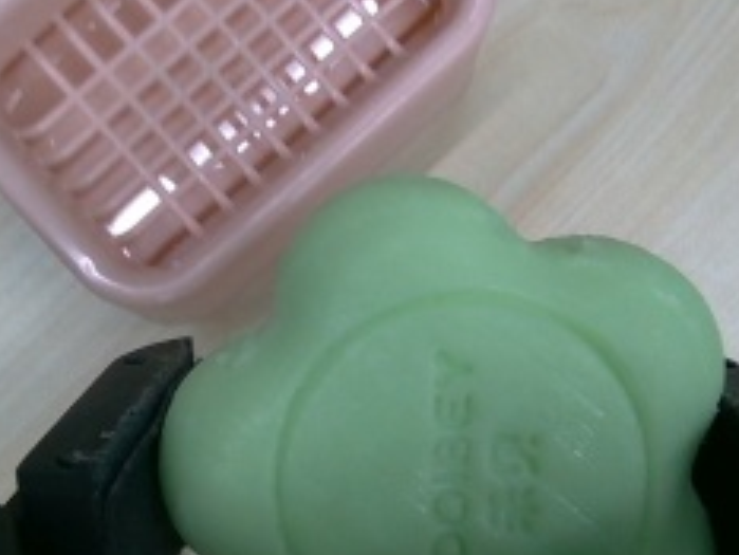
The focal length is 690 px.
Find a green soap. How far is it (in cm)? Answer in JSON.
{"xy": [429, 445], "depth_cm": 7.1}
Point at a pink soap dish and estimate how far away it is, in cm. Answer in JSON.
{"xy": [169, 96], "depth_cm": 17.3}
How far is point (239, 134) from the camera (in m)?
0.174
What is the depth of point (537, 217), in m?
0.192
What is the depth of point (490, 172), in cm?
19.2
